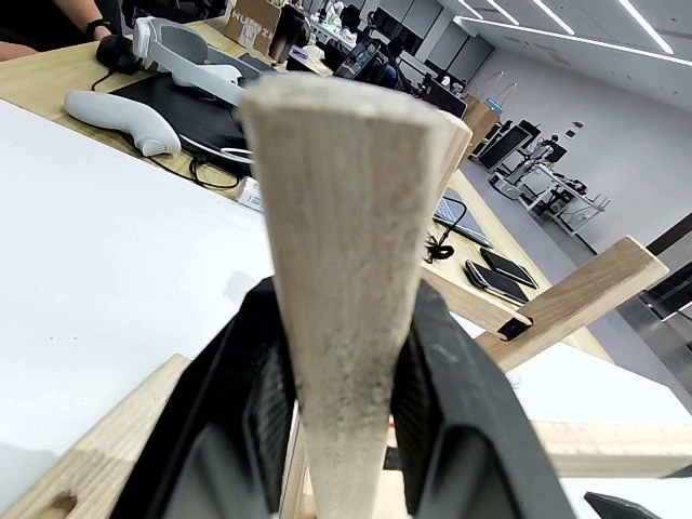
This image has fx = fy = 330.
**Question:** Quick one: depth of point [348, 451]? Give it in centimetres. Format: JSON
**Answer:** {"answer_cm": 8.5}

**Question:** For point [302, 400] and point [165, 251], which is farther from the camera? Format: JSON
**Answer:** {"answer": "point [165, 251]"}

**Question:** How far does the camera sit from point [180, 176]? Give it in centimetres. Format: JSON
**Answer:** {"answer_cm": 40.0}

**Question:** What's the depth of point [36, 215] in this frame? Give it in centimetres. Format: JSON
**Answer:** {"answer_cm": 26.7}

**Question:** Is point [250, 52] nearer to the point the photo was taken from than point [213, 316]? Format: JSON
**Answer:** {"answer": false}

